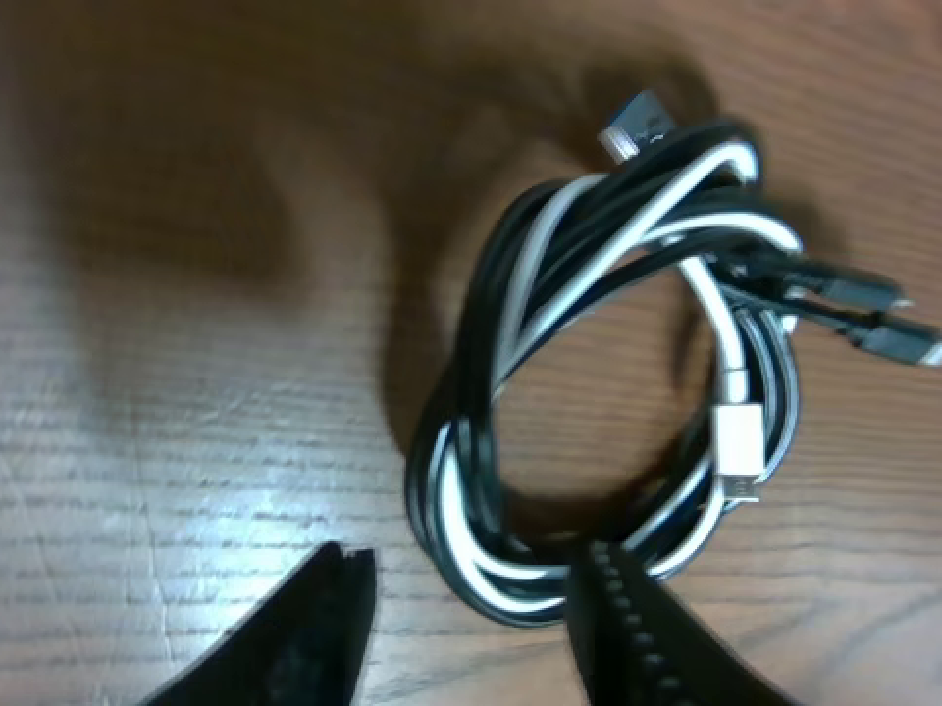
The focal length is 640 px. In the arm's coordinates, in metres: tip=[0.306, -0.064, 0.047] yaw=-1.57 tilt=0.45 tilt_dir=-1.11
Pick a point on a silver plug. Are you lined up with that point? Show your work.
Silver plug: pixel (638, 124)
Where the gripper would land: (403, 486)
Offset right in the image ≈ 0.056 m
Offset up in the image ≈ 0.070 m
Image right, in the arm's axes = (cos(yaw), sin(yaw)) = (cos(-1.57), sin(-1.57)) = (0.001, -1.000)
Image up, in the arm's axes = (-sin(yaw), cos(yaw)) = (1.000, 0.001)
Move = offset right × image right + offset up × image up = 0.056 × (0.001, -1.000) + 0.070 × (1.000, 0.001) = (0.070, -0.056) m
Goal = tip + move = (0.306, -0.064) + (0.070, -0.056) = (0.376, -0.120) m
Length of the move = √(0.070² + (-0.056)²) = 0.090 m
Lined up (within 0.02 m)? 0.090 ≥ 0.02, so no
